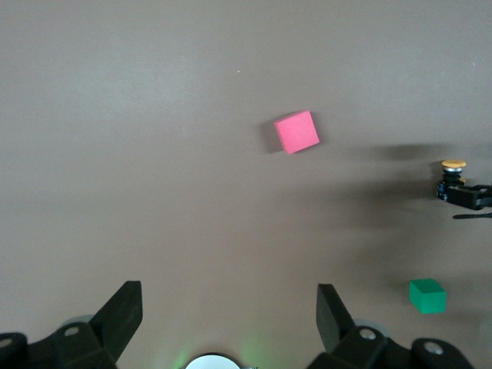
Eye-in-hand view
### The pink cube closer than 230 millimeters to the fingertips? Return a boolean.
False

